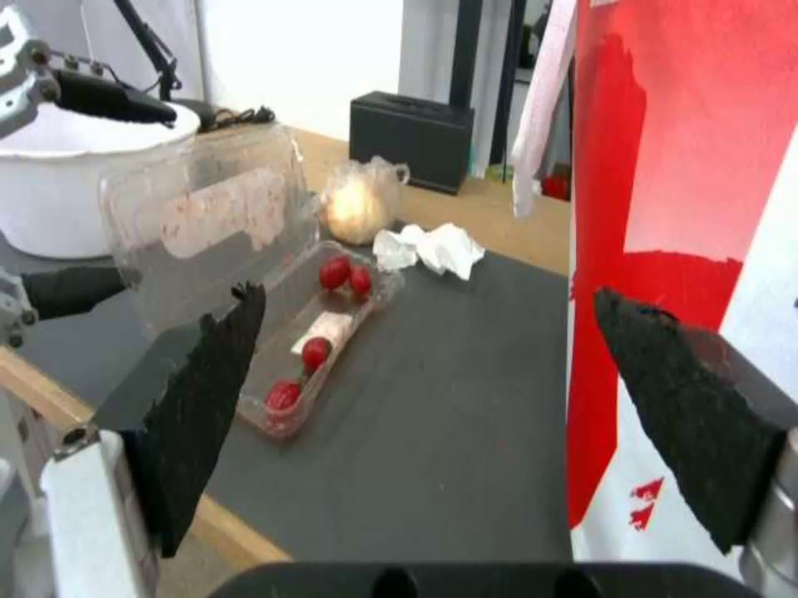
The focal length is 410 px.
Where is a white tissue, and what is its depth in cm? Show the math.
Pixel: (445, 247)
Opposite edges: (374, 240), (483, 255)
Apparent span = sqrt((483 - 374)^2 + (255 - 240)^2) = 110 px
True span ≈ 13.8 cm
Depth = focal length * true span / apparent span = 410 * 13.8 / 110 = 51.4 cm
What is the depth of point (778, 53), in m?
0.13
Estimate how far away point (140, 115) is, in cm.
21.6
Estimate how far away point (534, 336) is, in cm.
40.2
